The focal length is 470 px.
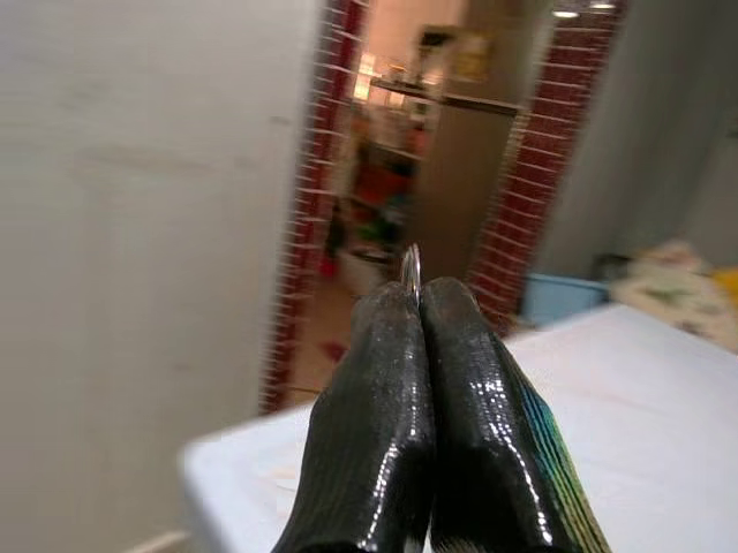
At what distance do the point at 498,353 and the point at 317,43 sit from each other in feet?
2.817

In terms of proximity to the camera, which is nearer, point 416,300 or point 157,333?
point 416,300

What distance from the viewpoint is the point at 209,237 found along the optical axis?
797 millimetres

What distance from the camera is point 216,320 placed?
846mm

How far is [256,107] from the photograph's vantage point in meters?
0.790

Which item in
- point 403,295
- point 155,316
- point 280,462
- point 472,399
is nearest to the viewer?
point 472,399

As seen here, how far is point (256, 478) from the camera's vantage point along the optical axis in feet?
1.010

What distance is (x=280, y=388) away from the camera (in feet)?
3.141

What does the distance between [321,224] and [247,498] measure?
656 mm

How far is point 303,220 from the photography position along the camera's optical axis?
0.875 metres

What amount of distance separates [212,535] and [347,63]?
2.523ft

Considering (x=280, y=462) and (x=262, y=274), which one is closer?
(x=280, y=462)

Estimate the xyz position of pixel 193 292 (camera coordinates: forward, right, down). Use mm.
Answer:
(805, -301, 37)

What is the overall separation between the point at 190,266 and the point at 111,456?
355 mm

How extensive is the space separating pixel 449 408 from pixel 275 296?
0.868 m

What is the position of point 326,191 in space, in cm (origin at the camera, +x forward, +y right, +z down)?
(88.8, -7.7, -15.1)

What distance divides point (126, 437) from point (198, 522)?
1.989 ft

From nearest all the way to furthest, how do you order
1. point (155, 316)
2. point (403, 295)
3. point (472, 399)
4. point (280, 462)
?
point (472, 399)
point (403, 295)
point (280, 462)
point (155, 316)

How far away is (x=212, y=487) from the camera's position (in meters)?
0.295

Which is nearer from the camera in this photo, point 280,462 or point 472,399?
point 472,399

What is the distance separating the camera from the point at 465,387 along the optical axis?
6.3 centimetres

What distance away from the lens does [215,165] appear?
30.50 inches

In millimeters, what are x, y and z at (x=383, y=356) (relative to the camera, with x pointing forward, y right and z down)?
(66, 2, 12)
